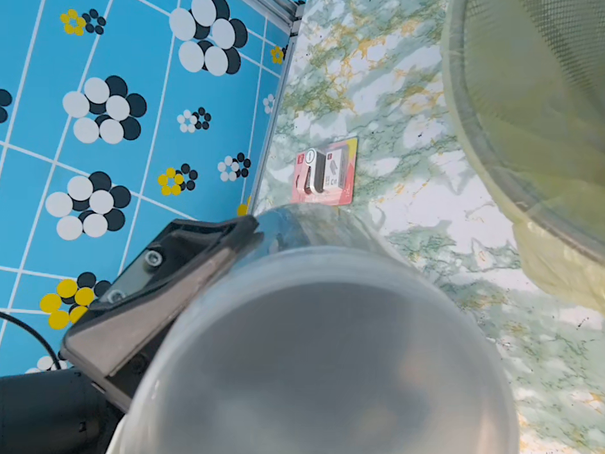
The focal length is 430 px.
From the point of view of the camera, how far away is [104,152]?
2.339 feet

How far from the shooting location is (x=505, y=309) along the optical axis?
0.441m

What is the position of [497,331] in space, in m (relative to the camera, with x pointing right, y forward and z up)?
(0.206, 0.440, -0.103)

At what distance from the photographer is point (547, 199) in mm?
179

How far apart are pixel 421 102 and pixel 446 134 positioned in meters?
0.061

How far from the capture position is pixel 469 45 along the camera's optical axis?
0.228 metres

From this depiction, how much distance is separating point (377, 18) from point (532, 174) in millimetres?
542

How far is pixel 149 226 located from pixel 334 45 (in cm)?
43.1

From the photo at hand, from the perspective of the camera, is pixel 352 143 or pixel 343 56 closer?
pixel 352 143

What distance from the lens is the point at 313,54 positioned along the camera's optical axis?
0.741 m

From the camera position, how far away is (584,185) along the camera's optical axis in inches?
7.28

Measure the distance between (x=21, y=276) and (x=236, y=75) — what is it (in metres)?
0.491

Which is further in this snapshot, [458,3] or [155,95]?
[155,95]

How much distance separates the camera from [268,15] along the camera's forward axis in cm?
86.8

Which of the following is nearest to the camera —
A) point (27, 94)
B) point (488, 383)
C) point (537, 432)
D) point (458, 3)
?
point (488, 383)

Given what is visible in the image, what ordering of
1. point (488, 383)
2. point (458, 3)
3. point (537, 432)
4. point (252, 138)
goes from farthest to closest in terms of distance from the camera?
point (252, 138) > point (537, 432) > point (458, 3) > point (488, 383)

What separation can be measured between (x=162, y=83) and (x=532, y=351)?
67.4cm

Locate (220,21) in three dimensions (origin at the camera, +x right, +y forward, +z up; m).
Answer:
(-0.146, 0.808, 0.349)

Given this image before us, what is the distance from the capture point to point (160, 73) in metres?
0.753

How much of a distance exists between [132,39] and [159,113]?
0.111 m

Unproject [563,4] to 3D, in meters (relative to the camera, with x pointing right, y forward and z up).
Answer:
(0.166, 0.272, 0.131)

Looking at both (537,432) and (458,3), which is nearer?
(458,3)

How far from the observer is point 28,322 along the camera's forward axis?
0.675 meters
